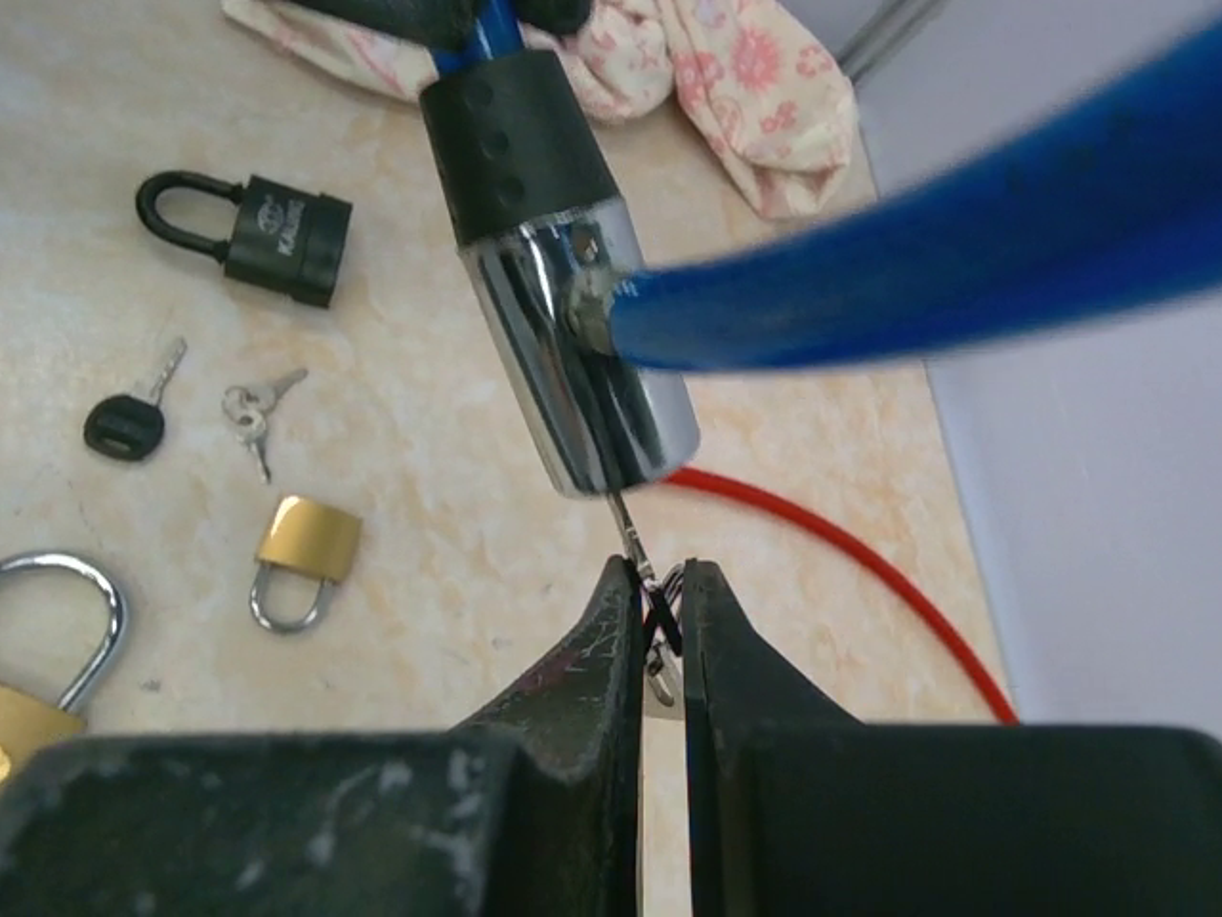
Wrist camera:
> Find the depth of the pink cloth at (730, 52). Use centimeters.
Approximately 59.9 centimeters.
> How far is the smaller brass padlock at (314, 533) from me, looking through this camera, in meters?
I'd estimate 0.362 meters.
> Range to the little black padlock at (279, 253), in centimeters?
Close to 38.5 centimeters.
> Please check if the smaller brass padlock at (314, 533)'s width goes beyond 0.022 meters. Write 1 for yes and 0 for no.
1
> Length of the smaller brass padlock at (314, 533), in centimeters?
About 5.8 centimeters, I think.
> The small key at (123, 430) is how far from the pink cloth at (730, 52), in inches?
About 18.4 inches.
